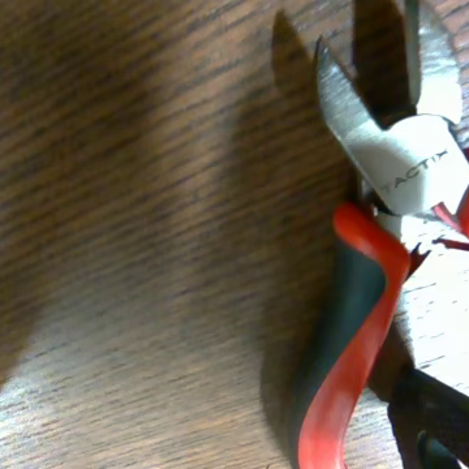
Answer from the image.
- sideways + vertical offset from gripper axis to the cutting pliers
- right 3.6 centimetres, then up 5.3 centimetres
